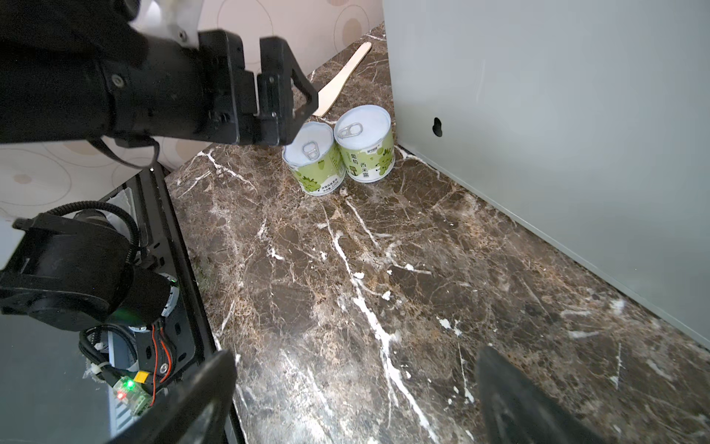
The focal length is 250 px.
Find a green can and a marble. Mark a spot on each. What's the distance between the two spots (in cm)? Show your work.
Green can: pixel (311, 156), depth ≈ 31.8 cm
Marble: pixel (361, 287), depth ≈ 28.3 cm
Gap in the image plane ≈ 16.0 cm
Depth gap = 31.8 - 28.3 = 3.5 cm
Straight-line distance = √(gap in the image plane² + depth gap²) = √(16.0² + 3.5²) = 16.4 cm
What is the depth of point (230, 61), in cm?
15.8
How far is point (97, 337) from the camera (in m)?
0.330
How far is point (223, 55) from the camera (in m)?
0.158
